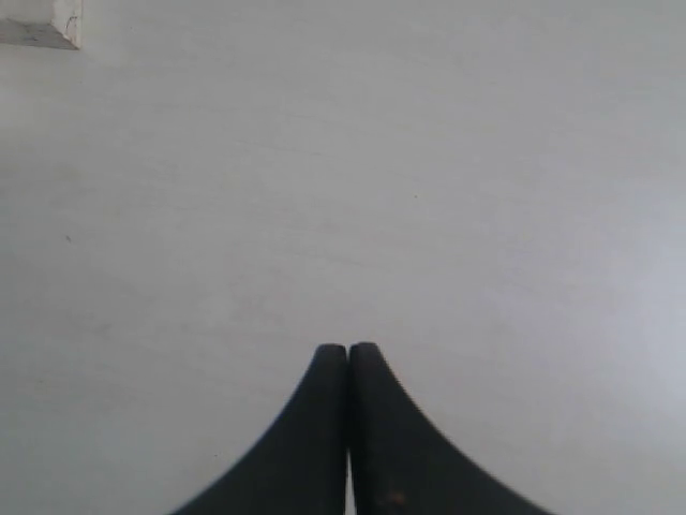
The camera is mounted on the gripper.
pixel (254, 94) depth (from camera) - 0.301 m
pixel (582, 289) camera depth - 0.340 m
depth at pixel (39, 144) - 0.286 m
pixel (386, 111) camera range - 0.313 m
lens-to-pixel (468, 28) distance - 0.319 m
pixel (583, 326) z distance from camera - 0.341 m
